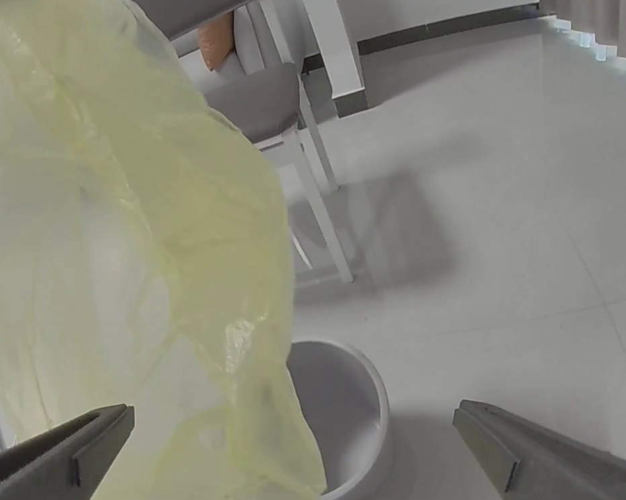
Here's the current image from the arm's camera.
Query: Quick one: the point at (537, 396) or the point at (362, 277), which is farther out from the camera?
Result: The point at (362, 277).
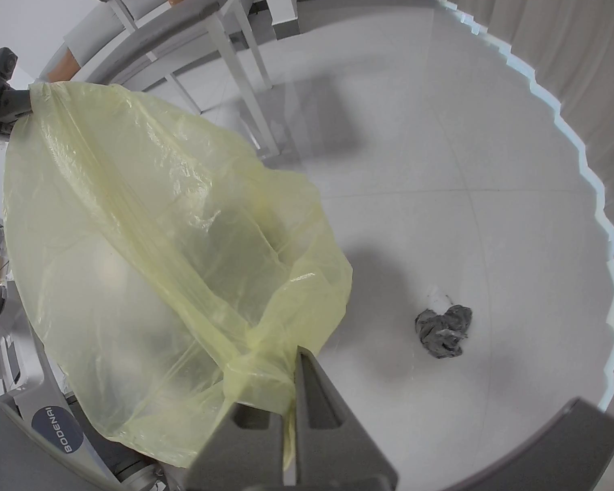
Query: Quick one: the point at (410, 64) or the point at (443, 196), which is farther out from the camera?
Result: The point at (410, 64).
